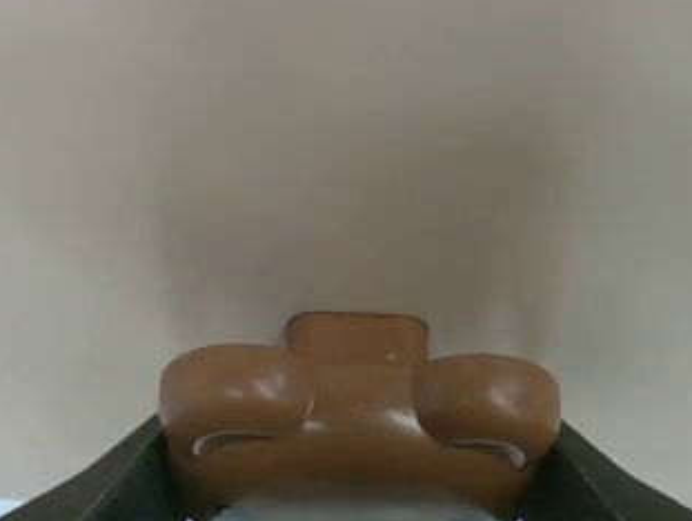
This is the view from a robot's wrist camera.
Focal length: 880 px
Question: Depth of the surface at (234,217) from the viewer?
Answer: Depth: 11.3 cm.

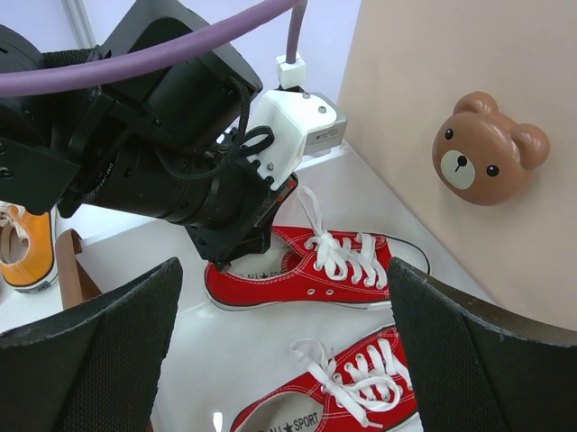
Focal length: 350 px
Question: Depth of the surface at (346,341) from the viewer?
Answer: Depth: 39.8 cm.

